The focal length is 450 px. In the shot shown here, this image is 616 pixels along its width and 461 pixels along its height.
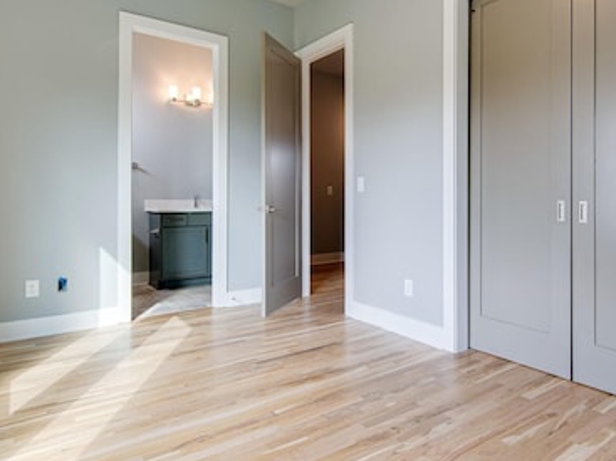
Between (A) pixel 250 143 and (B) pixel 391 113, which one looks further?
(A) pixel 250 143

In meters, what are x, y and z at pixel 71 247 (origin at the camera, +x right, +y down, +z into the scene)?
(-1.69, 0.11, 3.48)

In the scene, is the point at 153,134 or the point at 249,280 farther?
the point at 153,134

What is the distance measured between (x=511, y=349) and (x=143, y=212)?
167 inches

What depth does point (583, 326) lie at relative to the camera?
2.18 metres

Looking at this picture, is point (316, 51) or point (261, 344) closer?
point (261, 344)

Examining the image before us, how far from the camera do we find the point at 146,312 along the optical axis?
396 centimetres

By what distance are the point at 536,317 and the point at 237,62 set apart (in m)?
3.26

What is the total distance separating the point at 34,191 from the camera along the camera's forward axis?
3.35 meters

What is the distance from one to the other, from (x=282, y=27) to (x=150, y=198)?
8.18ft

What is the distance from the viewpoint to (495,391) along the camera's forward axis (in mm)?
2190

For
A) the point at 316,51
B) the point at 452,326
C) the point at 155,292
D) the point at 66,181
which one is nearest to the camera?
the point at 452,326

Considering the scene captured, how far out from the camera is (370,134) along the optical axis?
3.42 meters

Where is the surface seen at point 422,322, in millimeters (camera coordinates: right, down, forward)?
(793, 624, 3005)

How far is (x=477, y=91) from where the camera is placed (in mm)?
2661

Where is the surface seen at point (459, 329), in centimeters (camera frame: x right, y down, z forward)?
(96, 62, 275)

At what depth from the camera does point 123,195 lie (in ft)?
11.9

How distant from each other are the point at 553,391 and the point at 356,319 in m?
1.68

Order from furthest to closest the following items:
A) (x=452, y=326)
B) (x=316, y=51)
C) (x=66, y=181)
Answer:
(x=316, y=51)
(x=66, y=181)
(x=452, y=326)

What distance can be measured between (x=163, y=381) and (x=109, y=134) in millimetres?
2001

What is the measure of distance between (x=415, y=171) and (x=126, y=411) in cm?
215

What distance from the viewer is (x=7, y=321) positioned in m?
3.32

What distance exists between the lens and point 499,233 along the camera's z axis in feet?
8.48
